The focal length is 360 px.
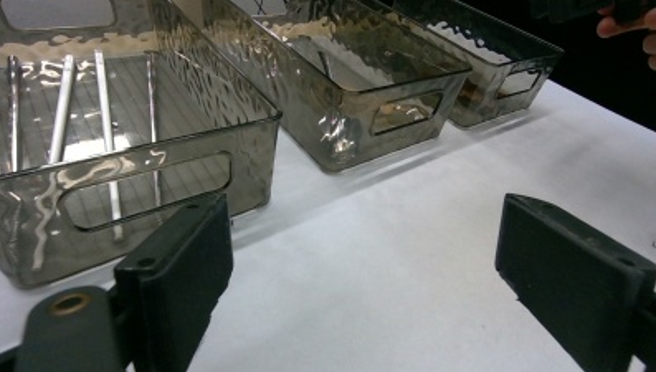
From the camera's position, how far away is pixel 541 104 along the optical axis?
0.482 metres

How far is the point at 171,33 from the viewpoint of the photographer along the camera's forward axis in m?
0.337

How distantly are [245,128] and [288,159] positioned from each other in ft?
0.344

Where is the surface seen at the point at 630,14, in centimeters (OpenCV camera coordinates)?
(24.1, -13.7, 27.9)

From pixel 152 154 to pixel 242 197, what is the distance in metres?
0.071

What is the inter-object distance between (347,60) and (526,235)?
1.346 feet

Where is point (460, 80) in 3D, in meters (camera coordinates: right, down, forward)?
(0.118, -0.095, 0.319)

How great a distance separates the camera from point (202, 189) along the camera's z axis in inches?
10.21

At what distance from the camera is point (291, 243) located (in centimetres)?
24.0

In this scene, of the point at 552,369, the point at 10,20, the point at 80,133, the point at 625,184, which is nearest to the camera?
the point at 552,369

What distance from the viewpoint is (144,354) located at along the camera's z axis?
6.2cm

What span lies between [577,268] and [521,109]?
443 mm

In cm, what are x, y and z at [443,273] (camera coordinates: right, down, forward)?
(7.9, 6.0, 24.2)

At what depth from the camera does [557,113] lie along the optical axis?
47.0 centimetres

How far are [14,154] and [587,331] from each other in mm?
332

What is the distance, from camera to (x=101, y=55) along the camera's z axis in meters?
0.367

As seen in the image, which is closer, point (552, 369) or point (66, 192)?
point (66, 192)

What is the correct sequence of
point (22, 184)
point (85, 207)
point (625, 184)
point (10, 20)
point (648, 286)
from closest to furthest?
point (648, 286) < point (22, 184) < point (85, 207) < point (10, 20) < point (625, 184)

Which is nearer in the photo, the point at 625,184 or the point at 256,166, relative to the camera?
the point at 256,166

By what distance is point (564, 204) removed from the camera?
32.4 centimetres

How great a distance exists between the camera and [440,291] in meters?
0.231

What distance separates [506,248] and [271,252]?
0.532 feet

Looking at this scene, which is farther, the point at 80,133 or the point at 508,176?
the point at 508,176
